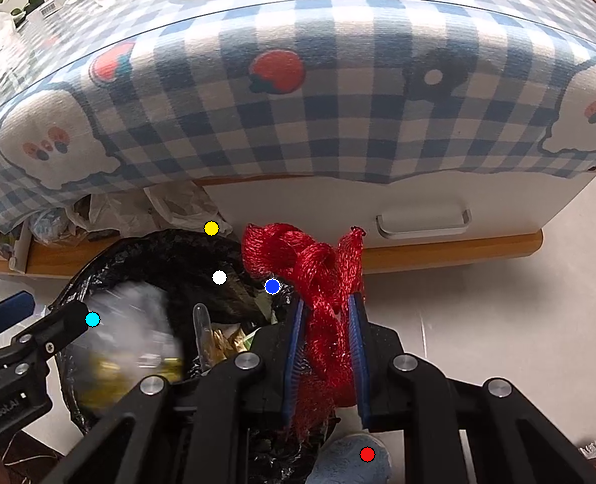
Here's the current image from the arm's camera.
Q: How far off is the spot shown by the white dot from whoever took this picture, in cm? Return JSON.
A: {"estimate_cm": 32.9}
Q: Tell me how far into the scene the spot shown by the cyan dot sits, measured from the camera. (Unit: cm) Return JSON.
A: {"estimate_cm": 28.5}
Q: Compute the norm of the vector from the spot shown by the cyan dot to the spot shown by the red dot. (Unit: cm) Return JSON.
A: {"estimate_cm": 40.5}
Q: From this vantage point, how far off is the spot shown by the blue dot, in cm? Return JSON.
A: {"estimate_cm": 26.6}
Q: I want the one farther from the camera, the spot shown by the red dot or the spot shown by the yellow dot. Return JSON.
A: {"estimate": "spot shown by the red dot"}
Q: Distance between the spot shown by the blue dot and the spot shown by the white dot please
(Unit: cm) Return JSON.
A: {"estimate_cm": 9.0}
